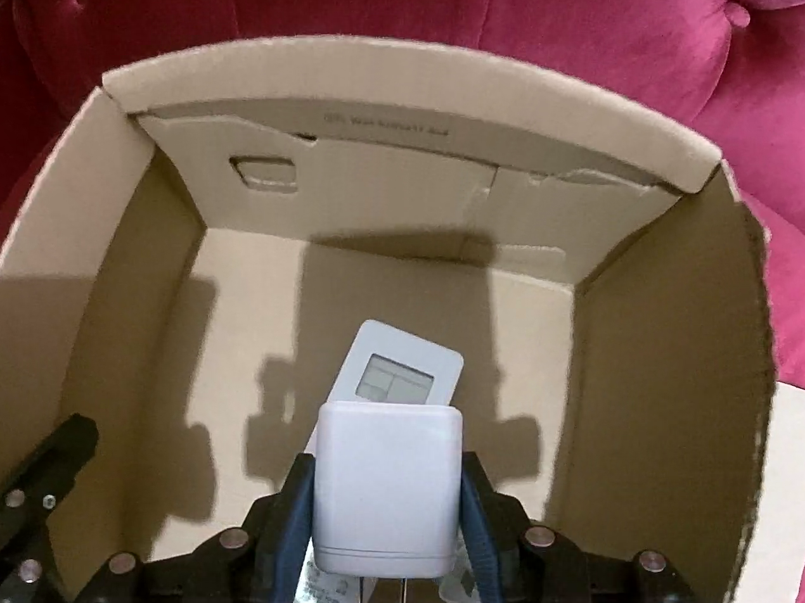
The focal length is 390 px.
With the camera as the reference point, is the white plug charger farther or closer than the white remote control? Closer
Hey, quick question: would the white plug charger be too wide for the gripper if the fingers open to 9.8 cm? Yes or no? No
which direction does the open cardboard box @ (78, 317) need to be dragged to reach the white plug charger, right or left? Right
